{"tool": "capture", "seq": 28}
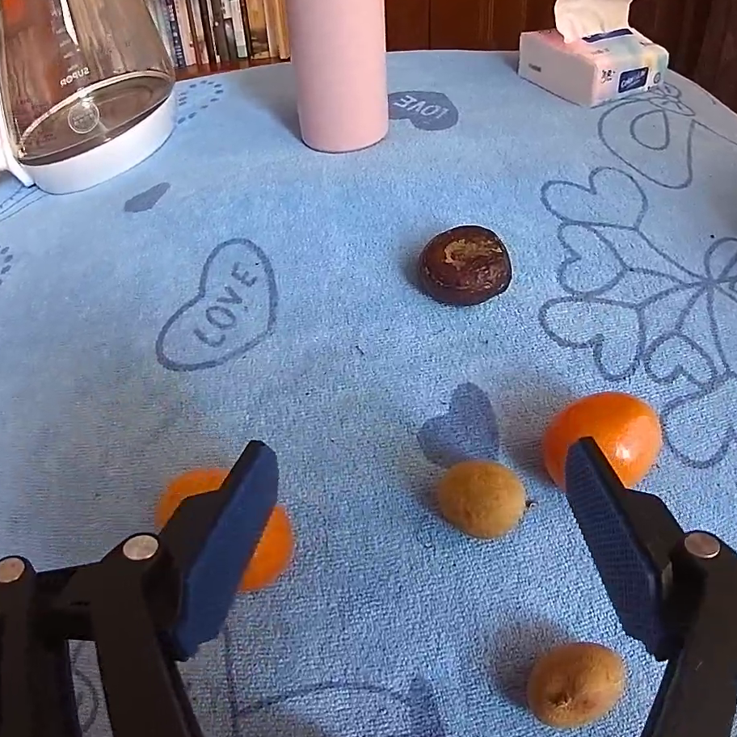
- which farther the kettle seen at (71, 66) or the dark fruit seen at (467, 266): The kettle.
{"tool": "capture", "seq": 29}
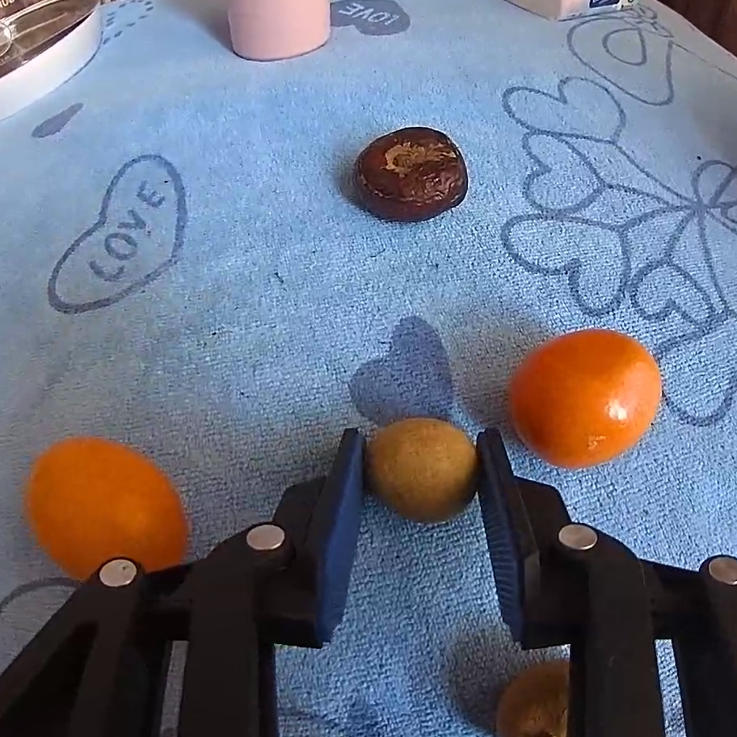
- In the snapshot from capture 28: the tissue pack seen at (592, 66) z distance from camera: 354mm.
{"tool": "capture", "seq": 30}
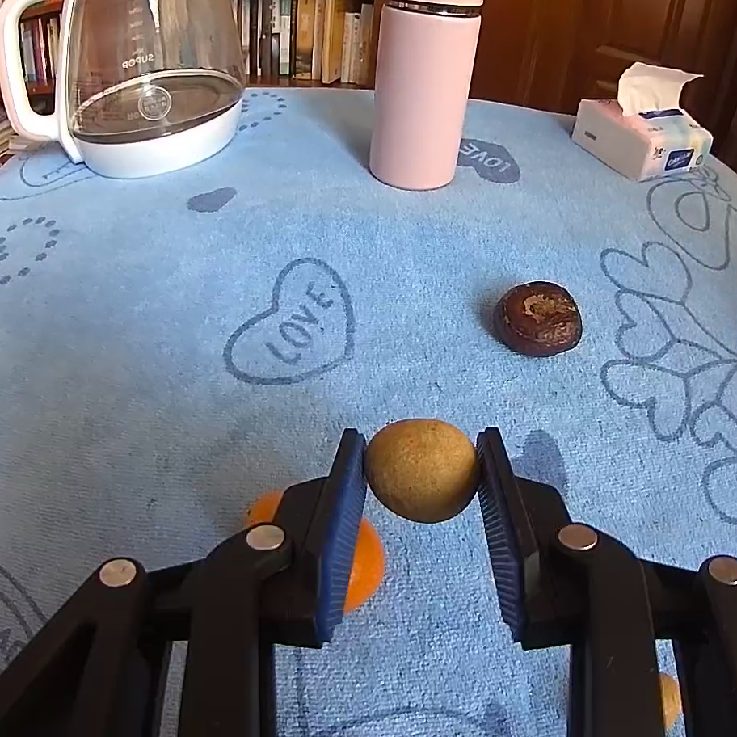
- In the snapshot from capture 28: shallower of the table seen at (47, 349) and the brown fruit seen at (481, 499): The brown fruit.
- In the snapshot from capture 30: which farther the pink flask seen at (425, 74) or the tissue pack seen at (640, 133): The tissue pack.
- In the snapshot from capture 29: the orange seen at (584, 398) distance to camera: 112mm.
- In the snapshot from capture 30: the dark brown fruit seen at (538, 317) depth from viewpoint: 224mm.
